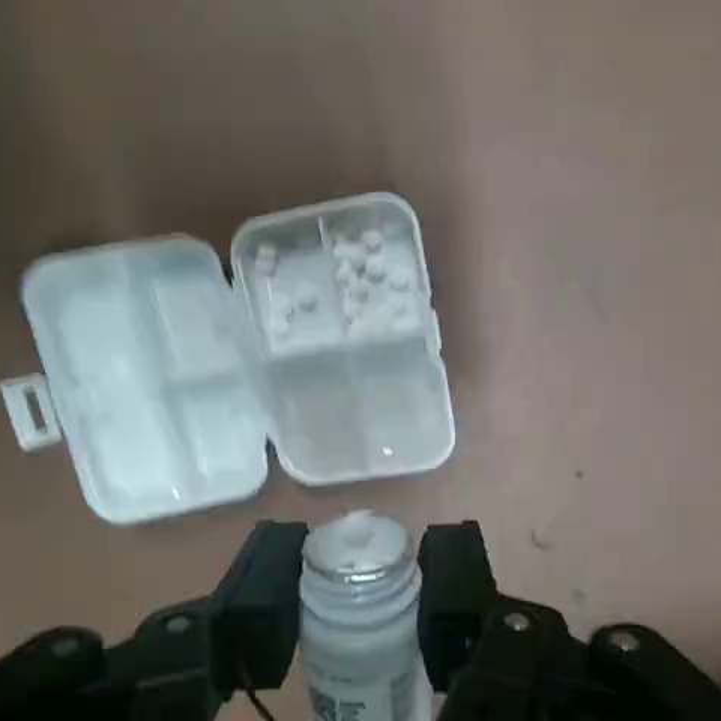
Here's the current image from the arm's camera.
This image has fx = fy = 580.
Please tell me the depth of the white medicine box seen at (177, 368) as seen from the camera. I need it in inches. No need to be exact. Answer: 9 inches.
will need to grip the white medicine box seen at (177, 368), how wide is it
I need it in inches. No need to be exact. Answer: 4 inches.
How far does the small white bottle seen at (361, 579) lie from the point of view of this shot in inches? No need to be exact. Answer: 5 inches.
Guess the length of the white medicine box seen at (177, 368). I need it in inches. No need to be exact. Answer: 6 inches.
Quick check: how far is the small white bottle seen at (361, 579) from the white medicine box seen at (177, 368) in inches? No need to be exact. Answer: 6 inches.
